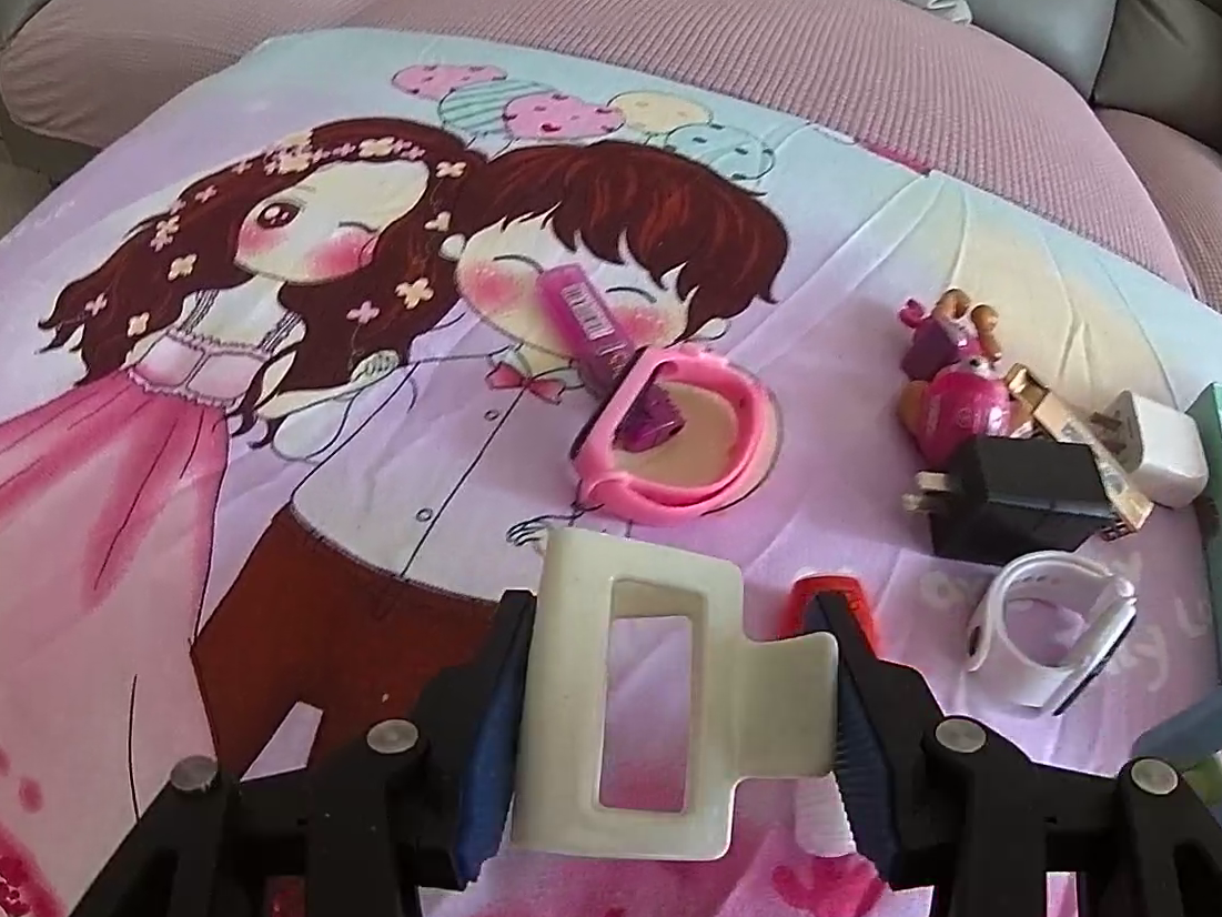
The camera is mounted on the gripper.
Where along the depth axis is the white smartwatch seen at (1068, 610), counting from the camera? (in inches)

8.0

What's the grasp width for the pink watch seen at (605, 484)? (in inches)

2.0

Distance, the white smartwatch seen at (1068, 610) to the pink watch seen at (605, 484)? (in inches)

6.5

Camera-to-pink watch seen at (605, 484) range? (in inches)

7.5

